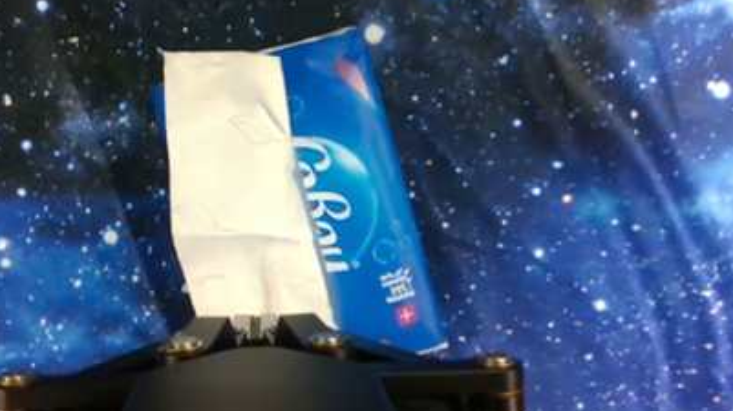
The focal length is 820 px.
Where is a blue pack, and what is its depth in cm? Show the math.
Location: (350, 165)
Edges: (310, 211), (404, 186)
Size in the image = √((404 − 310)² + (211 − 186)²) = 97 px
True size ≈ 4.2 cm
Depth = focal length × true size / size in the image = 820 × 4.2 / 97 = 35.5 cm
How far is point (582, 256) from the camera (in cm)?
39.3
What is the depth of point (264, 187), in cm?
34.0
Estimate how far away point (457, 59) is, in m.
0.39
